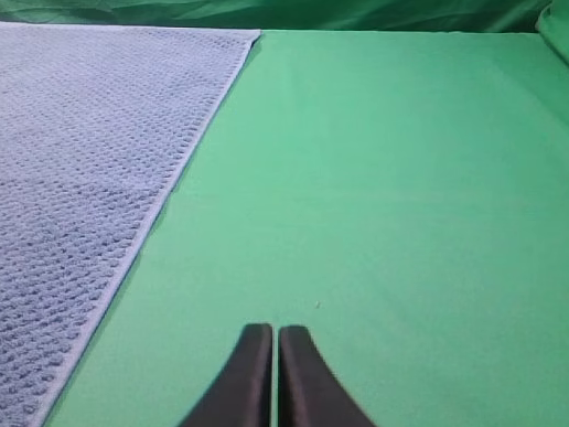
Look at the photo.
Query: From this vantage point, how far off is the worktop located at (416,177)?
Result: 0.403 m
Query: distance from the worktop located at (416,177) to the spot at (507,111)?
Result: 0.139 m
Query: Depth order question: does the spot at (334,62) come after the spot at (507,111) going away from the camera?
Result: yes
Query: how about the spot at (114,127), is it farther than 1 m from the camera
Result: no
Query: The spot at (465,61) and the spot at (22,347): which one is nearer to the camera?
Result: the spot at (22,347)
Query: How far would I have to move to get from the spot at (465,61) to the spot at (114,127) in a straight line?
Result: 0.362 m
